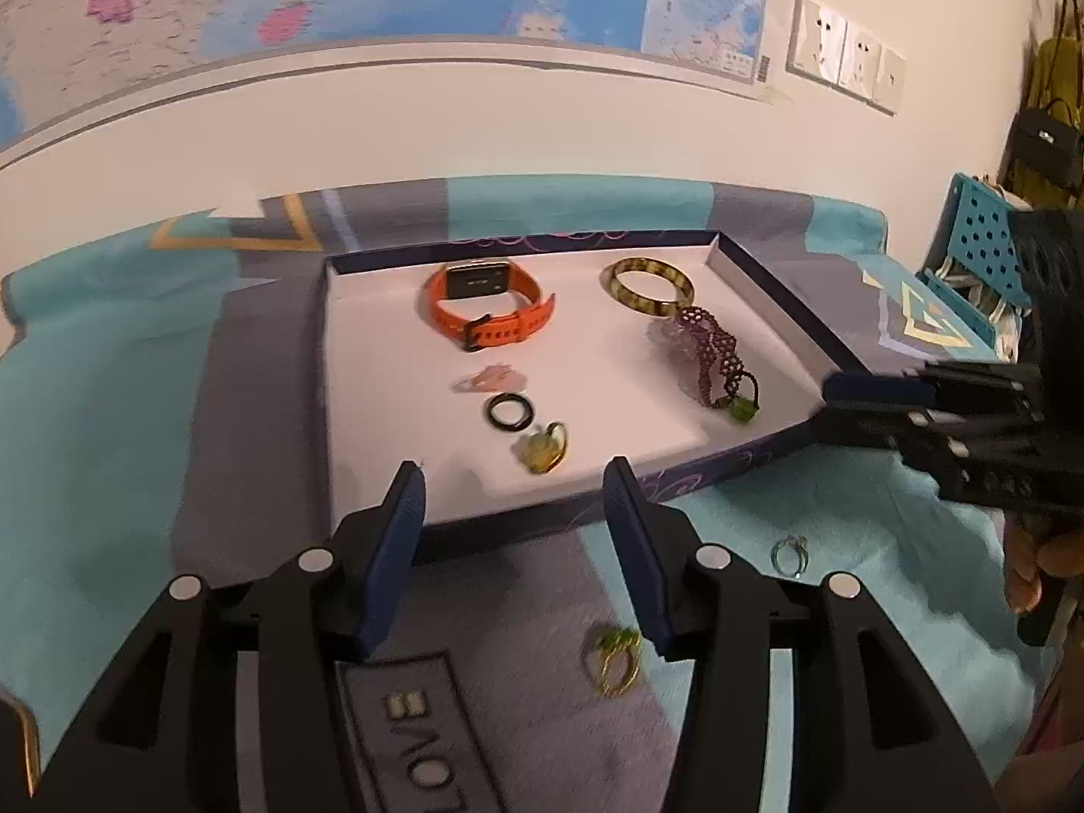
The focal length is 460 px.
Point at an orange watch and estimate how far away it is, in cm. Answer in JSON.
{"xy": [490, 276], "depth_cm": 28.1}
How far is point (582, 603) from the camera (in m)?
0.153
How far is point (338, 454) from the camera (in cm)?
19.1
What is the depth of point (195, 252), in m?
0.287
